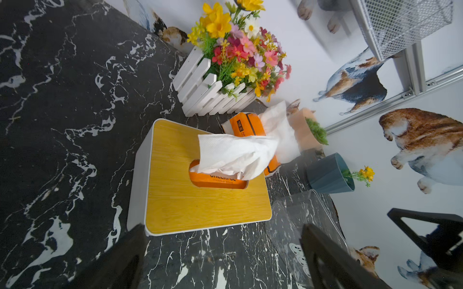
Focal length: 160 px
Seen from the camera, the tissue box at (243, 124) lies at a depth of 385 mm.
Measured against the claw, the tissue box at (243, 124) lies right.
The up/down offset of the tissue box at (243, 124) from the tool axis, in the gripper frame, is 53 mm down.
